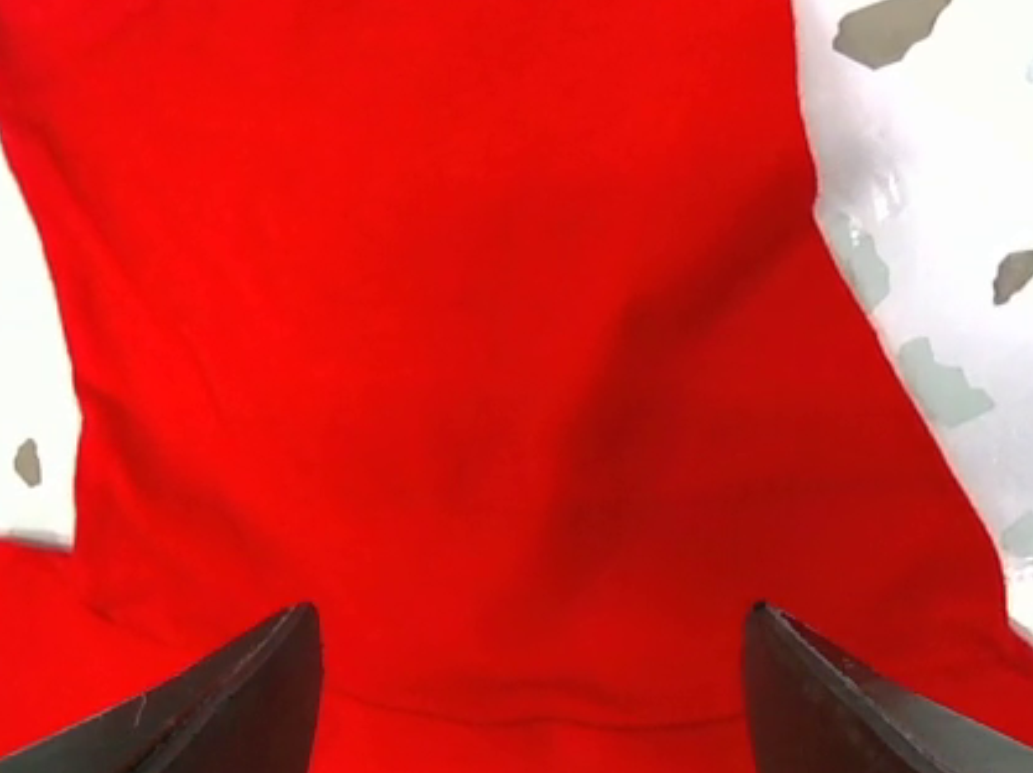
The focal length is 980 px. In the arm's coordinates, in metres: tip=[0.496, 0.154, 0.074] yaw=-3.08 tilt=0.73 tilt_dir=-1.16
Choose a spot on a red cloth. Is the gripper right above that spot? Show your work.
Red cloth: pixel (476, 350)
Going straight down, the gripper lands at: (611, 547)
Offset right in the image ≈ -0.028 m
Offset up in the image ≈ 0.040 m
Image right, in the arm's axes = (cos(yaw), sin(yaw)) = (cos(-3.08), sin(-3.08)) = (-0.998, -0.062)
Image up, in the arm's axes = (-sin(yaw), cos(yaw)) = (0.062, -0.998)
Move = offset right × image right + offset up × image up = -0.028 × (-0.998, -0.062) + 0.040 × (0.062, -0.998) = (0.030, -0.038) m
Goal = tip + move = (0.496, 0.154) + (0.030, -0.038) = (0.526, 0.116) m
Length of the move = √(0.030² + (-0.038)²) = 0.048 m
Lined up (within 0.02 m)? 0.048 ≥ 0.02, so no
